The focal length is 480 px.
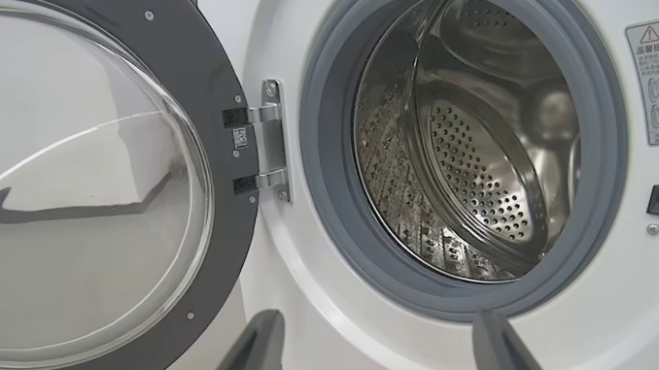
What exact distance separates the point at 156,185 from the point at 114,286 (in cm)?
10.3

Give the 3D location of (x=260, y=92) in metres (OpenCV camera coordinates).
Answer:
(-0.076, -0.099, 0.538)

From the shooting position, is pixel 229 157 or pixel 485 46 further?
pixel 485 46

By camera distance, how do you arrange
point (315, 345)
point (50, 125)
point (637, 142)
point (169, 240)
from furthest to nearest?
point (315, 345) > point (169, 240) > point (50, 125) > point (637, 142)

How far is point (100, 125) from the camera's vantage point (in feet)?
1.359

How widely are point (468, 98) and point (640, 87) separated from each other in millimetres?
378

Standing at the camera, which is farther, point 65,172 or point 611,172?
point 65,172

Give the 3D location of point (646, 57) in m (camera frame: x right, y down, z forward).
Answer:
(0.200, -0.081, 0.297)

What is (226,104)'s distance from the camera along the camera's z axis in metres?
0.491

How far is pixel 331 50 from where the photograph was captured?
45.9 cm

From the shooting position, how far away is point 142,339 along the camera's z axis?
469mm

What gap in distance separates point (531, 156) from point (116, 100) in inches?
20.46

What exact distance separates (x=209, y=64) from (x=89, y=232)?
0.189 meters

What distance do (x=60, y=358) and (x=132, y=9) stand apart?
1.033 feet

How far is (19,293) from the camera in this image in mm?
399

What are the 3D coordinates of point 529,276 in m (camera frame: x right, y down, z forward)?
(0.169, 0.077, 0.389)

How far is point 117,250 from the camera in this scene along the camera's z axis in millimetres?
442

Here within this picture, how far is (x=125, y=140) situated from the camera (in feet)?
1.407

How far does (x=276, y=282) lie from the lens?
59.9 centimetres

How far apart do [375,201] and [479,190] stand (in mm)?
221

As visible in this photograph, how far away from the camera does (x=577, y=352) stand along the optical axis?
0.372m

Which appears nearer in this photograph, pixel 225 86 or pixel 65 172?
pixel 65 172

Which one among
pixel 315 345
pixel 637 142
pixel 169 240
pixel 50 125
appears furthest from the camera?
pixel 315 345
